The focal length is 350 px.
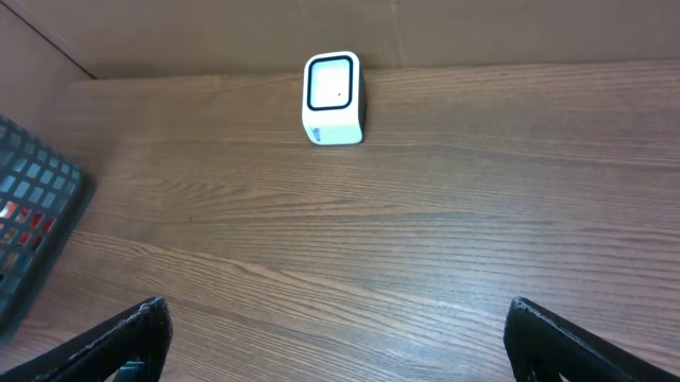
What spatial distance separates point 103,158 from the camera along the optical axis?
72.8 cm

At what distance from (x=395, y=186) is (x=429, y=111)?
0.138 m

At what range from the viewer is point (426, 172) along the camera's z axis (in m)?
0.498

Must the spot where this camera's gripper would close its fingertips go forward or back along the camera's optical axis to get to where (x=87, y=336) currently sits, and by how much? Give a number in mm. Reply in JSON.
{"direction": "back", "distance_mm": 26}

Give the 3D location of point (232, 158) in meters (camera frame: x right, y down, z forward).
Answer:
(-0.189, -0.056, 0.620)

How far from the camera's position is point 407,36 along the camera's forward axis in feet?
1.785

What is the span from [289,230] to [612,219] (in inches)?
16.37

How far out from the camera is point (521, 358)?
0.087 meters

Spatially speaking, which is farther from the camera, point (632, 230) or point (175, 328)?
point (175, 328)

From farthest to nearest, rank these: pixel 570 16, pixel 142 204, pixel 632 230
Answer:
pixel 142 204 > pixel 570 16 > pixel 632 230

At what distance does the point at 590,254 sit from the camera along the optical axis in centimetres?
39.4

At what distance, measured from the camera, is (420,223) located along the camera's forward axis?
18.45 inches

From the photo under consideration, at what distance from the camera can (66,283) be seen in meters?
0.605

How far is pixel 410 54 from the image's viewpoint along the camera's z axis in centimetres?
57.4

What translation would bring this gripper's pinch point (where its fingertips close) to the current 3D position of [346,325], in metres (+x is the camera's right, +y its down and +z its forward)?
(0.013, 0.138, 0.343)

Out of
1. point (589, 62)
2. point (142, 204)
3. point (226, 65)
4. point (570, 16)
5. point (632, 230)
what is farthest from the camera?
point (226, 65)

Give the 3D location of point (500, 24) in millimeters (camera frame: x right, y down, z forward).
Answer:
(233, -234, 485)

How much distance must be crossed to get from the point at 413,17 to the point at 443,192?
26.5 cm

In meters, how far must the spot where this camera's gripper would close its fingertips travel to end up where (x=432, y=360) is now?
0.358

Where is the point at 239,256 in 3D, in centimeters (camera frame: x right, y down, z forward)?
(-14.9, 10.2, 52.7)

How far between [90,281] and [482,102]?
2.346 ft

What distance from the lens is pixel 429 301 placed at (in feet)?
1.385

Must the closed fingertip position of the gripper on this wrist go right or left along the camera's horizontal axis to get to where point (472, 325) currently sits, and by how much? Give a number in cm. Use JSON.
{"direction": "right", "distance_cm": 15.8}

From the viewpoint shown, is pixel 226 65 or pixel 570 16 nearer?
pixel 570 16

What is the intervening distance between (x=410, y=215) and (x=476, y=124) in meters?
0.172

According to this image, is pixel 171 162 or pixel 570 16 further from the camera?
pixel 171 162

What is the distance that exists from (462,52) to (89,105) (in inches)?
33.61
